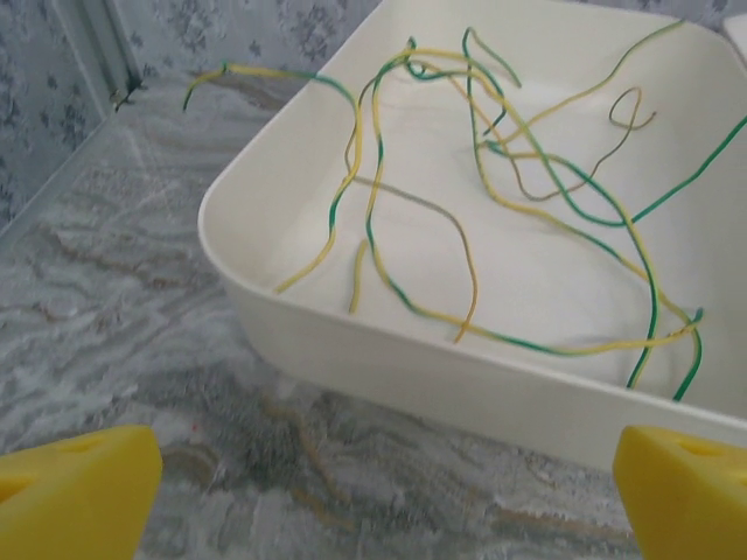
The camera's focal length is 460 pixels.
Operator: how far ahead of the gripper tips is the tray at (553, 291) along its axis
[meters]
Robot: 0.161 m.
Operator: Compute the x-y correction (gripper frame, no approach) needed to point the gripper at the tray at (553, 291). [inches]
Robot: 3.7 in right, 1.7 in down.
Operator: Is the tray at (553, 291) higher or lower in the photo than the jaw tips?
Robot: Higher.
